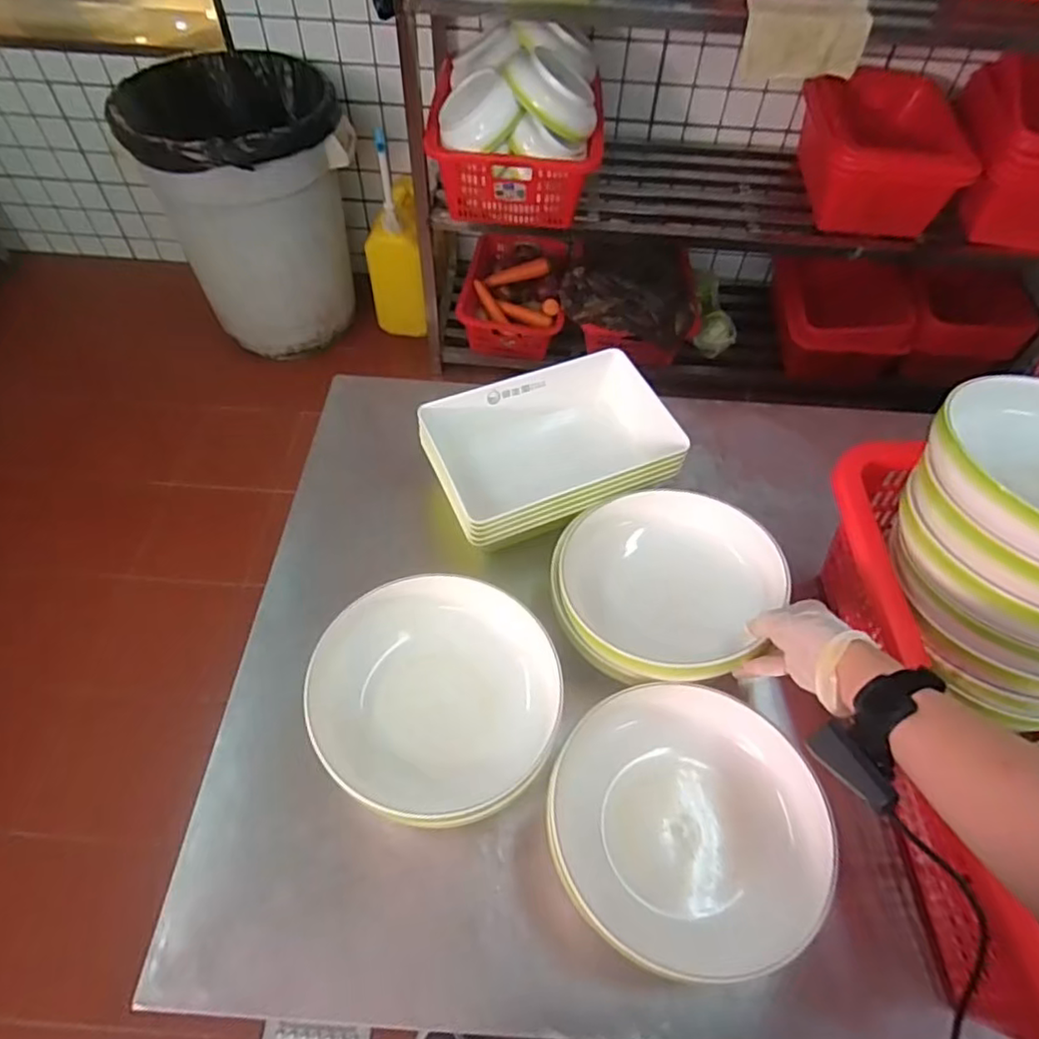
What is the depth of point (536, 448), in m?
0.794
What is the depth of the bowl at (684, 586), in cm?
74.0
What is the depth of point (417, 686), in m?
0.600
